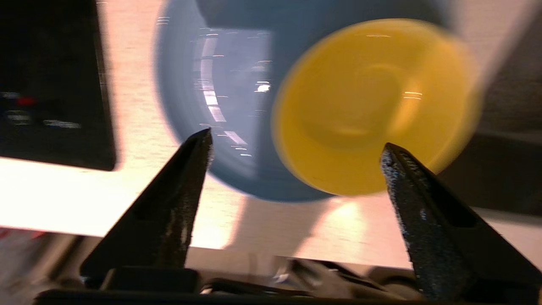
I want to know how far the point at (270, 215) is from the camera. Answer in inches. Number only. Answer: 10.8
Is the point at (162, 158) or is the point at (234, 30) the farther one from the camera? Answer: point at (162, 158)
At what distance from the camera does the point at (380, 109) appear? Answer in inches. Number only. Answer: 8.4
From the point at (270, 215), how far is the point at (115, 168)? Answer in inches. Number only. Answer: 5.8
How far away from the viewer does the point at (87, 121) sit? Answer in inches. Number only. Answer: 8.4
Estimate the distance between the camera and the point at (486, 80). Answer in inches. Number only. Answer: 8.6
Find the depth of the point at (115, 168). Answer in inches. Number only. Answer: 9.1
